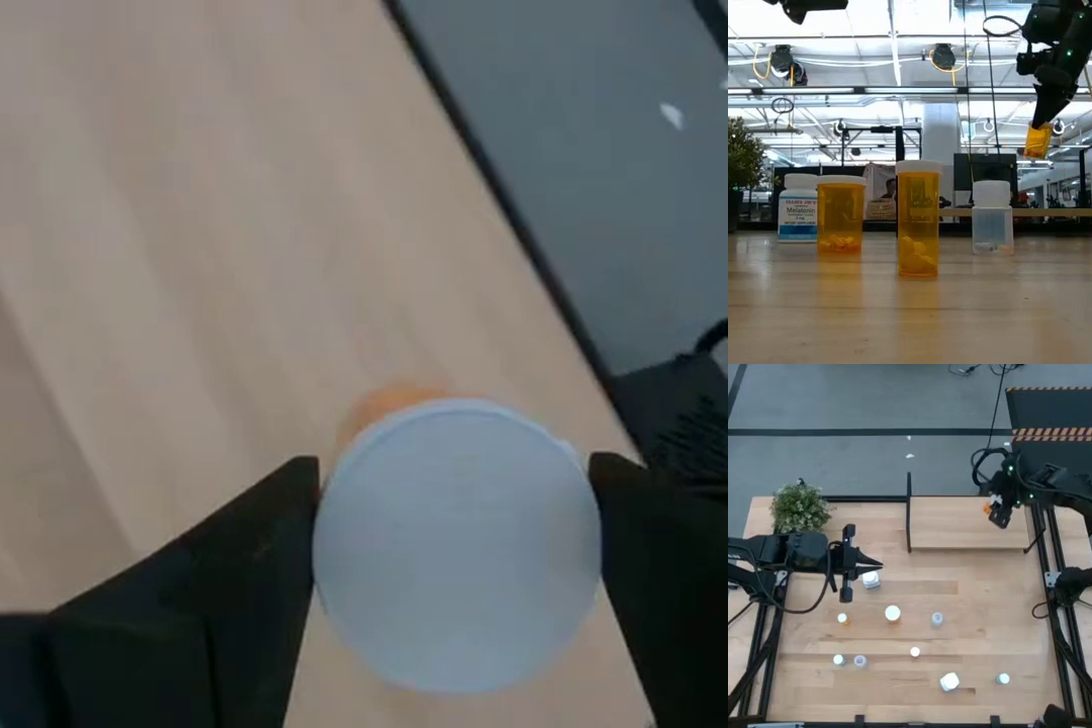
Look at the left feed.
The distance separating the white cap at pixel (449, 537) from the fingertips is 0.5 inches.
